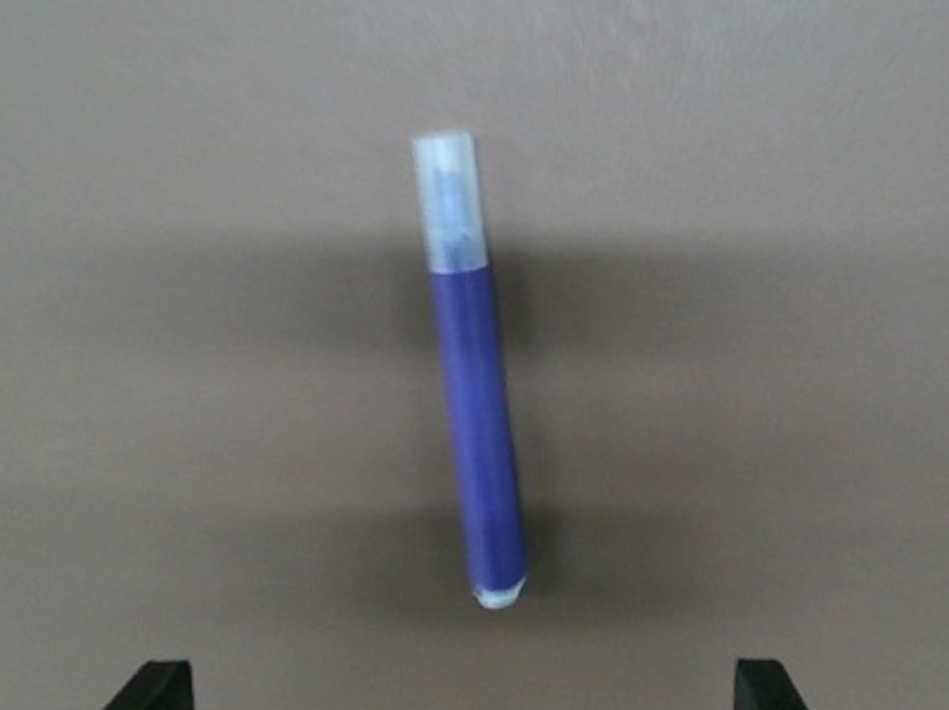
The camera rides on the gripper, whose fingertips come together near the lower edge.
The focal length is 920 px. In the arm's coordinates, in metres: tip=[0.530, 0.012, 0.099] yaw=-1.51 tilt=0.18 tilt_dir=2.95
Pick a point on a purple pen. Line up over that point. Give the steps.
Purple pen: at (474, 377)
Going straight down, the gripper lands at: (499, 478)
Offset right in the picture: about -0.006 m
Offset up in the picture: about 0.028 m
Picture right, in the arm's axes = (cos(yaw), sin(yaw)) = (cos(-1.51), sin(-1.51)) = (0.061, -0.998)
Picture up, in the arm's axes = (-sin(yaw), cos(yaw)) = (0.998, 0.061)
Move = offset right * picture right + offset up * picture up = -0.006 * (0.061, -0.998) + 0.028 * (0.998, 0.061) = (0.028, 0.008) m
Target = tip + move = (0.530, 0.012) + (0.028, 0.008) = (0.558, 0.020) m
Distance to move = sqrt(0.028^2 + 0.008^2) = 0.029 m
Lined up already (within 0.02 m)? 0.029 >= 0.02, so no
